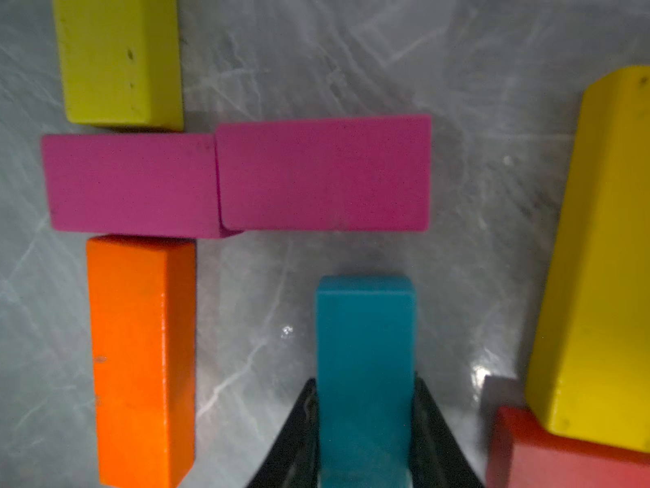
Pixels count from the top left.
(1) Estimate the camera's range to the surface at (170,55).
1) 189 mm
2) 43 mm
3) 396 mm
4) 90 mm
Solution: 4
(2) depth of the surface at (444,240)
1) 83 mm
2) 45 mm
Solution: 1
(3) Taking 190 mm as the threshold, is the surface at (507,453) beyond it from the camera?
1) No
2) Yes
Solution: 1
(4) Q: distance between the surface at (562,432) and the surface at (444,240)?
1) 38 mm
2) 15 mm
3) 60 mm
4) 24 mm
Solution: 3
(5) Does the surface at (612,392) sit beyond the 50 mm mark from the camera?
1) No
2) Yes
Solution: 2
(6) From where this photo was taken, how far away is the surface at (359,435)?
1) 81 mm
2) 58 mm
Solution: 1
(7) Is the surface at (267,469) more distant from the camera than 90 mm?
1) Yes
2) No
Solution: 2
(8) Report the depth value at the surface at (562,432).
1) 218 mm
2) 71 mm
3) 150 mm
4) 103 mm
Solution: 2
